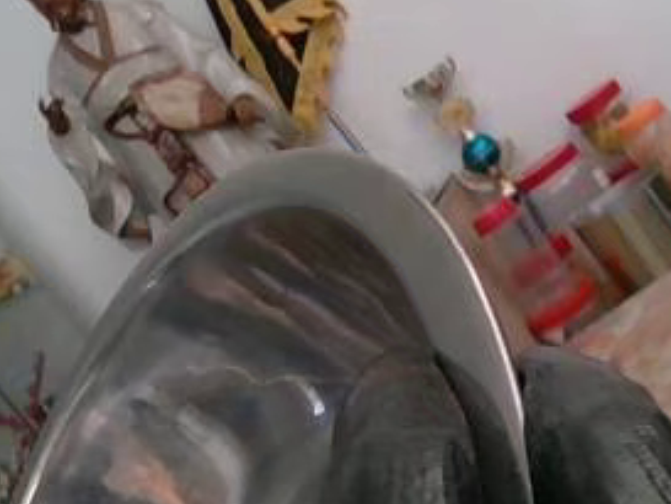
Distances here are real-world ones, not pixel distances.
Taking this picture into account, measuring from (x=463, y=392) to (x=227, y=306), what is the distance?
10.4cm

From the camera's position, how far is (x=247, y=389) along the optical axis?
0.19m

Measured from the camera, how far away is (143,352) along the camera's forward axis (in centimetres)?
20.1

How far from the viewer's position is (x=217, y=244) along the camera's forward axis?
17.9 cm

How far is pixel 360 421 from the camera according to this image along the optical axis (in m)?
0.08

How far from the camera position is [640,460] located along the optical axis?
6.9 centimetres

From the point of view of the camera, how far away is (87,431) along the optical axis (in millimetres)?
206

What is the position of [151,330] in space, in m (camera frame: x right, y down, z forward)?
(-0.037, 0.016, 0.198)

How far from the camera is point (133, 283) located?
0.20 metres

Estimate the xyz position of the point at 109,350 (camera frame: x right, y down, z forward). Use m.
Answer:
(-0.046, 0.020, 0.203)

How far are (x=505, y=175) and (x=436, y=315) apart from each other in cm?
156.1

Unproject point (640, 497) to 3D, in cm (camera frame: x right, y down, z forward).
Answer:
(2.1, 1.7, 6.6)

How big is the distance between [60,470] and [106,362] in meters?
0.03

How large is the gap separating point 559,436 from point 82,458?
5.98 inches

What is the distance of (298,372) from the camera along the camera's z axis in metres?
0.18

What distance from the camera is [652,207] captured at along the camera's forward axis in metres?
1.34
